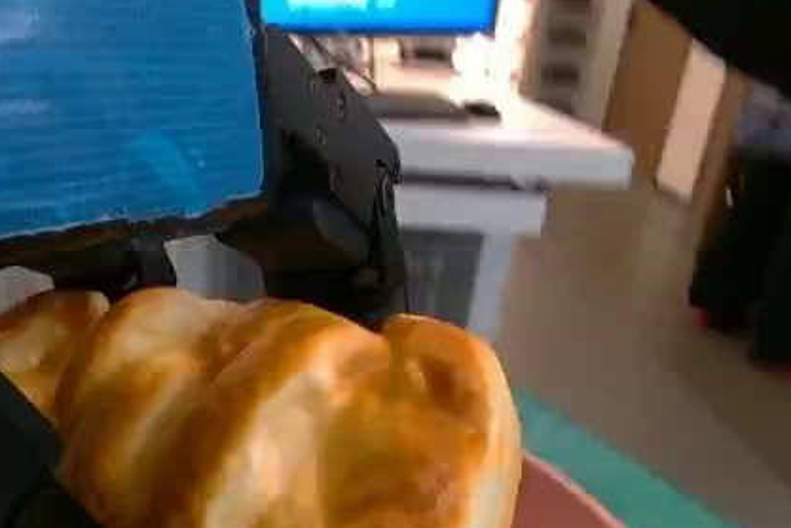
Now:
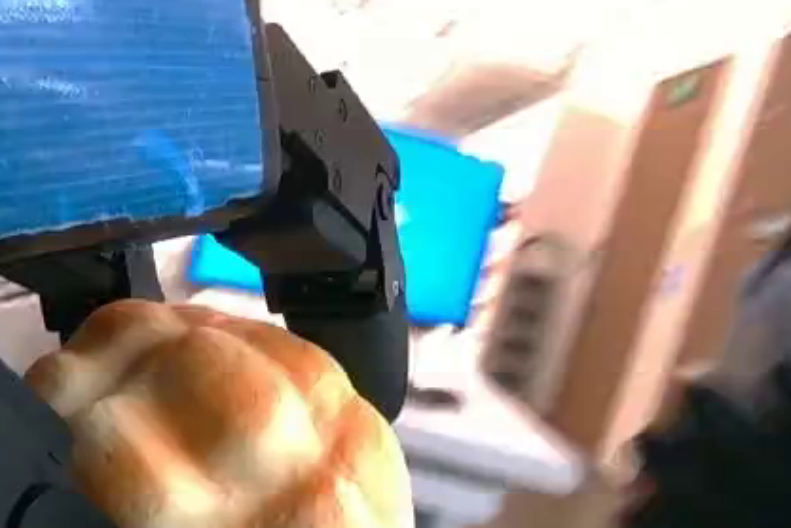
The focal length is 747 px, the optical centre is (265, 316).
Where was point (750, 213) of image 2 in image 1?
out of view
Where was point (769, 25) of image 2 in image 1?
out of view
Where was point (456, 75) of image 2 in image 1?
out of view
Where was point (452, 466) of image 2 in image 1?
[494, 180]
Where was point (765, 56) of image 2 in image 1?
out of view
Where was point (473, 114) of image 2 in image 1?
out of view
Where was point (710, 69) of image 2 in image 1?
out of view
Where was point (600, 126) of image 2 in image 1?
out of view
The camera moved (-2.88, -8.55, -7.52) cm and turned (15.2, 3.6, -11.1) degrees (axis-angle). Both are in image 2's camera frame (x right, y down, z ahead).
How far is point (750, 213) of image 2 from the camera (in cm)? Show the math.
Same point in image 1: out of view, so can't triangulate
Depth ~ 298.5 cm
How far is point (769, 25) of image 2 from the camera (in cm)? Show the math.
Same point in image 1: out of view, so can't triangulate
Depth ~ 315.6 cm
